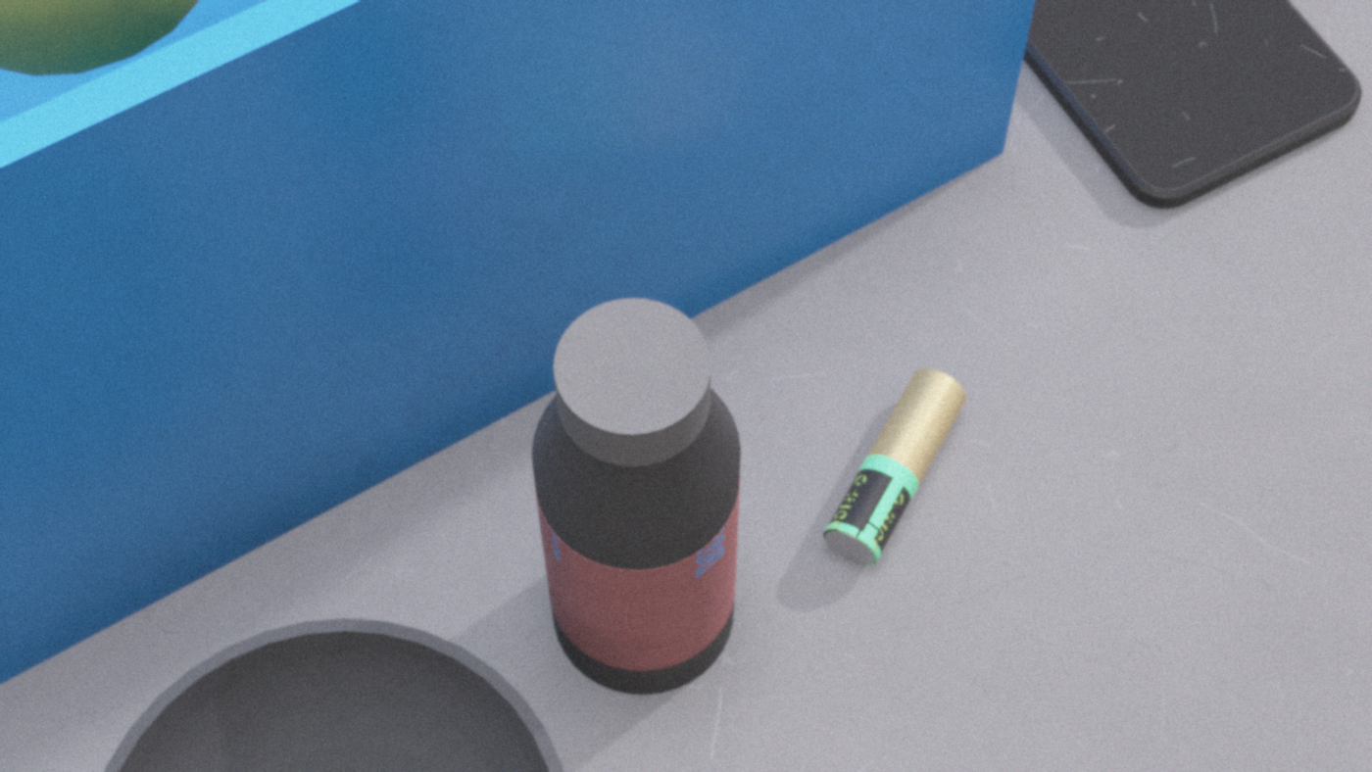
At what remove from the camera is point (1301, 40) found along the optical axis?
596mm

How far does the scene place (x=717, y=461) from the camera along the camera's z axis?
443 mm

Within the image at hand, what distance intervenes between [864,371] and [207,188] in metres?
0.20

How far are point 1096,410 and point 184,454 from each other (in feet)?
0.73

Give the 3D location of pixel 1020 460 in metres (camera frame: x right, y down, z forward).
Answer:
(0.082, 0.018, 0.543)

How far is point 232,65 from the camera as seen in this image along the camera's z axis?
39.2 centimetres

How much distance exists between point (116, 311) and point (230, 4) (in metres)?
0.20

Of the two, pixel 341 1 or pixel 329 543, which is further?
pixel 329 543

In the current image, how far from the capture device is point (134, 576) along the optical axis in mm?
510

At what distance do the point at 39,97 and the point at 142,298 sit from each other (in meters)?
0.19

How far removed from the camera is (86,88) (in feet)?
1.27

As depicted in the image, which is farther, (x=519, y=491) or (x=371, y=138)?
(x=519, y=491)

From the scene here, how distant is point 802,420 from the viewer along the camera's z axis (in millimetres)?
548

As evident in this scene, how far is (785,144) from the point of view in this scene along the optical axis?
1.709ft

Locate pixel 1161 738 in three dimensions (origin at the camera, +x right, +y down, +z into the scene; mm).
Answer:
(109, 80, 507)

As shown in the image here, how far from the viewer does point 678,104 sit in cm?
48.2

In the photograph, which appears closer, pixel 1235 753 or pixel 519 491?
pixel 1235 753

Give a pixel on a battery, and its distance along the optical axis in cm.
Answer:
(895, 466), 52.6 cm
